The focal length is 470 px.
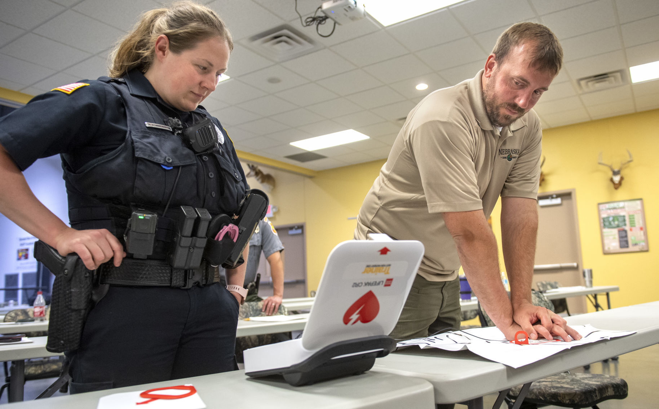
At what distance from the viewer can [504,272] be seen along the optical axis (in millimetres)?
4777

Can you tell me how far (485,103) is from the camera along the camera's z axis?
47.7 inches

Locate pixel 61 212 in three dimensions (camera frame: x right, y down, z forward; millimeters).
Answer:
(-4524, 140, 7859)

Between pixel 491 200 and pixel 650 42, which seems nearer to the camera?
pixel 491 200

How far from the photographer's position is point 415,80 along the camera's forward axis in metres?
5.22

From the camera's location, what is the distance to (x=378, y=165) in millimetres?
8625

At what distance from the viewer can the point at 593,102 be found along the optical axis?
6.06 metres

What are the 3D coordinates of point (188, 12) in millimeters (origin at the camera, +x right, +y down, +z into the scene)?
(-318, -433, 1047)

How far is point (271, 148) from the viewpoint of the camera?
765cm

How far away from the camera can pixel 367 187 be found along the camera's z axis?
8.75 metres

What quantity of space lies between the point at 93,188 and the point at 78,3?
340 centimetres

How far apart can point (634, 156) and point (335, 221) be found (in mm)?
4945

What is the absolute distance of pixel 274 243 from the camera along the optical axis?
371cm

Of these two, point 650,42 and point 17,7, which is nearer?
point 17,7

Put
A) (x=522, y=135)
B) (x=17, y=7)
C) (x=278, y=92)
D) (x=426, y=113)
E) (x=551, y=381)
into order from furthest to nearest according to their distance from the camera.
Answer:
(x=278, y=92), (x=17, y=7), (x=551, y=381), (x=522, y=135), (x=426, y=113)

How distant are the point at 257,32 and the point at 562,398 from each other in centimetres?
367

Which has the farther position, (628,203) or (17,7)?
(628,203)

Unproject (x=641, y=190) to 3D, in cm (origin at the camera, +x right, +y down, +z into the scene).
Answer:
(433, -20, 645)

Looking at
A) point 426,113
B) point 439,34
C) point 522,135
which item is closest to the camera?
point 426,113

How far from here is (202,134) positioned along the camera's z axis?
1034 mm

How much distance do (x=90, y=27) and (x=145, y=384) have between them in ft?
13.1

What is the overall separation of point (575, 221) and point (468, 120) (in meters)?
6.60

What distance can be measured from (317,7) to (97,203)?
3288 millimetres
